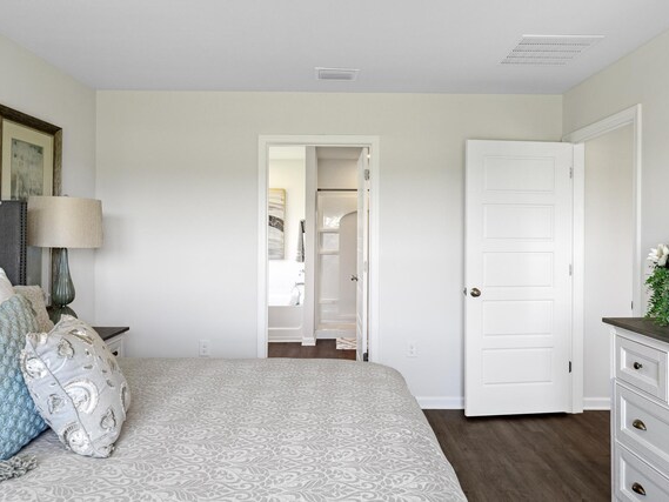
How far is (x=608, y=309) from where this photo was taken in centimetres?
342

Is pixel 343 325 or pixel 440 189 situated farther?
pixel 343 325

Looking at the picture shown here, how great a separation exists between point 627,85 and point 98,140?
3.75m

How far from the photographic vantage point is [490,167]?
10.7 ft

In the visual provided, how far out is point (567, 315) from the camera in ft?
10.8

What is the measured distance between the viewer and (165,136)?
3.39 meters

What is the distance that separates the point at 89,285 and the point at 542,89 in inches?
149

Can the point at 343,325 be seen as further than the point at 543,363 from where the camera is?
Yes

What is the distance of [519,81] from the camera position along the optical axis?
10.4 feet

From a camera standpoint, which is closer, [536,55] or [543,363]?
[536,55]

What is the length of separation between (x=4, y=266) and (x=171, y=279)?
4.55ft

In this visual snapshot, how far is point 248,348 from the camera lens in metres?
3.43

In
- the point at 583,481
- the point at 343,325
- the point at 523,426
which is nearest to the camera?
the point at 583,481

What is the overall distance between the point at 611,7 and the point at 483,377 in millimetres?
2450

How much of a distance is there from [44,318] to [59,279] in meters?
0.94

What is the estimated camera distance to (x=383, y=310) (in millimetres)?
3438

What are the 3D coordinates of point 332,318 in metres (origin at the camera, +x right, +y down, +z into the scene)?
(-0.03, 0.94, 6.05)

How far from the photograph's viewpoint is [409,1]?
6.96 ft

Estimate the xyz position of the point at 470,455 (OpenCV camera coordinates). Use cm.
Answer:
(85, 127, 268)

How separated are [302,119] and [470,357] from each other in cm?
224

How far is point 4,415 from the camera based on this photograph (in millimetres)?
1114

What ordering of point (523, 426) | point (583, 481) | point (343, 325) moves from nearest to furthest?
point (583, 481) → point (523, 426) → point (343, 325)

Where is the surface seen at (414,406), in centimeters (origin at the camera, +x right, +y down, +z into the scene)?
(30, 58, 162)
